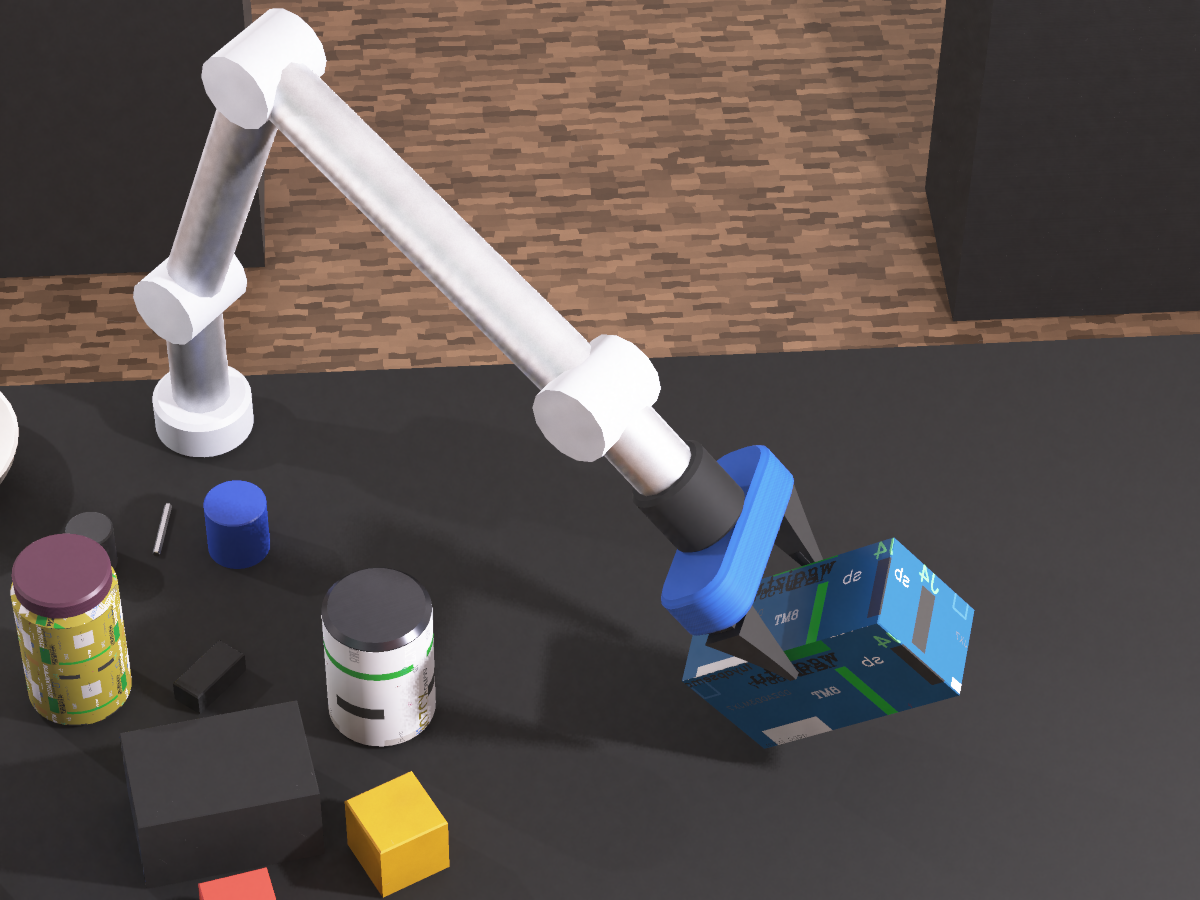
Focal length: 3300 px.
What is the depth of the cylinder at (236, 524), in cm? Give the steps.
Actual span ≈ 6.2 cm
Opposite edges: (232, 481), (242, 568)
Span in pixels = sqrt((242 - 232)^2 + (568 - 481)^2) = 88 px
Distance = focal length * actual span / span in pixels = 3300 * 6.2 / 88 = 232.5 cm
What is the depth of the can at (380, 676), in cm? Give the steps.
Actual span ≈ 12.5 cm
Opposite edges: (373, 568), (386, 746)
Span in pixels = sqrt((386 - 373)^2 + (746 - 568)^2) = 178 px
Distance = focal length * actual span / span in pixels = 3300 * 12.5 / 178 = 231.7 cm
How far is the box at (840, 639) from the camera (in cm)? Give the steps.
Actual span ≈ 19.3 cm
Opposite edges: (684, 682), (967, 605)
Span in pixels = sqrt((967 - 684)^2 + (682 - 605)^2) = 293 px
Distance = focal length * actual span / span in pixels = 3300 * 19.3 / 293 = 217.4 cm
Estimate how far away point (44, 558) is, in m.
2.202
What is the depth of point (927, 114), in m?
3.929
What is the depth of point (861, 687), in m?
2.143
